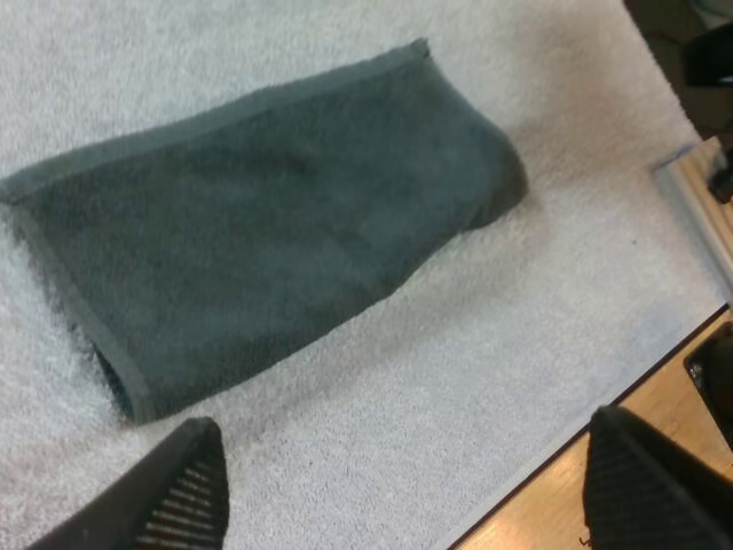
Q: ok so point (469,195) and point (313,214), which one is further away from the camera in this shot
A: It's point (469,195).
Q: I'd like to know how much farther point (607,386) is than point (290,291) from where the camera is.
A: Depth difference is 9.7 centimetres.
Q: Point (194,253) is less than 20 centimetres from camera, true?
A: no
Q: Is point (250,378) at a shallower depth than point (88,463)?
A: no
